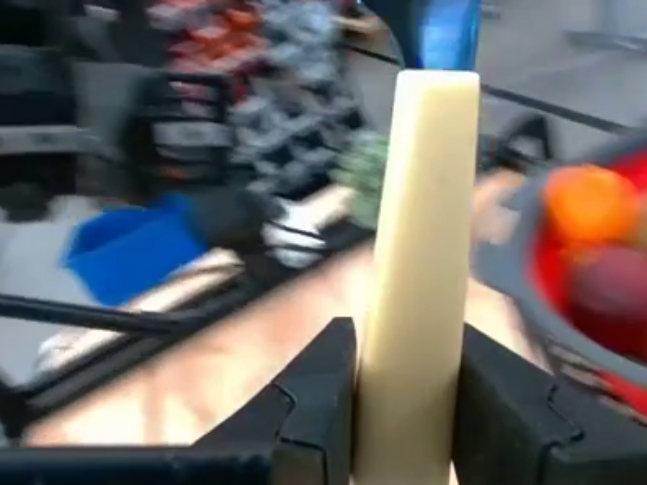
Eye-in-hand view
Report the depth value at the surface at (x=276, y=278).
around 0.703 m
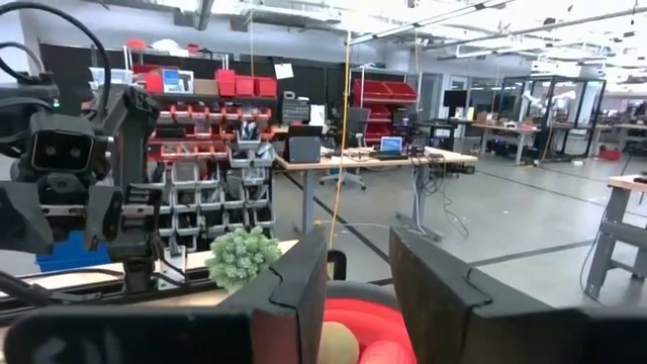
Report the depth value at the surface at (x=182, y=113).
around 2.093 m
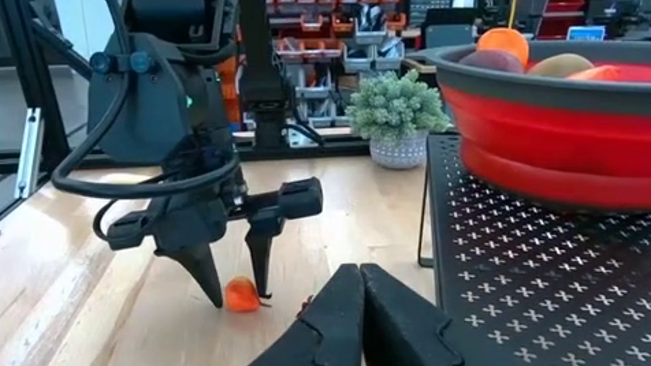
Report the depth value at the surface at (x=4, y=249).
around 0.495 m
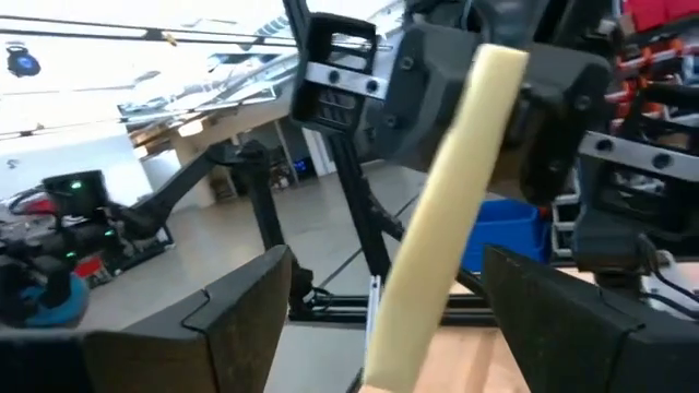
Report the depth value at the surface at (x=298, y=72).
around 0.179 m
